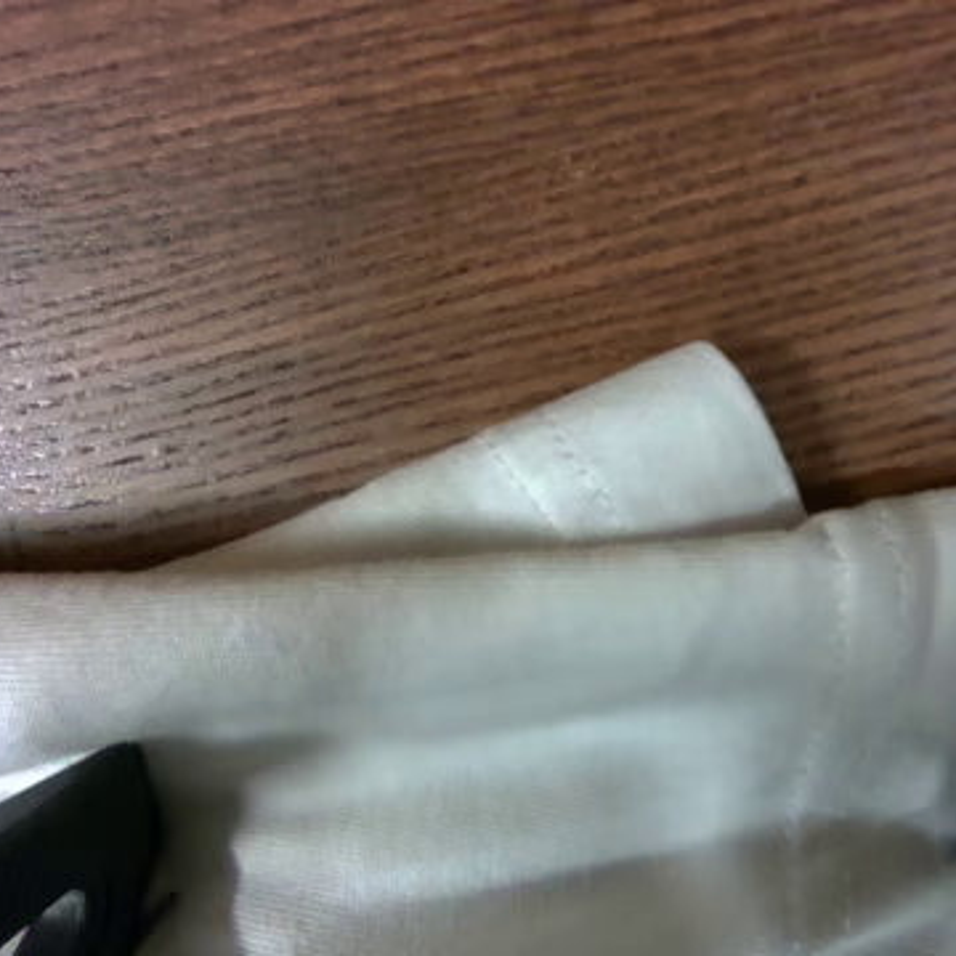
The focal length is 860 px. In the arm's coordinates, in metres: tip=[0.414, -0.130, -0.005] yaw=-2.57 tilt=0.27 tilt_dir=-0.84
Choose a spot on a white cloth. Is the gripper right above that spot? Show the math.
White cloth: pixel (622, 662)
Spot straight below the gripper: (585, 790)
Offset right in the image ≈ 0.004 m
Offset up in the image ≈ 0.015 m
Image right, in the arm's axes = (cos(yaw), sin(yaw)) = (cos(-2.57), sin(-2.57)) = (-0.841, -0.541)
Image up, in the arm's axes = (-sin(yaw), cos(yaw)) = (0.541, -0.841)
Move = offset right × image right + offset up × image up = 0.004 × (-0.841, -0.541) + 0.015 × (0.541, -0.841) = (0.005, -0.015) m
Goal = tip + move = (0.414, -0.130) + (0.005, -0.015) = (0.419, -0.145) m
Length of the move = √(0.005² + (-0.015)²) = 0.016 m
Lined up (within 0.02 m)? 0.016 < 0.02, so yes
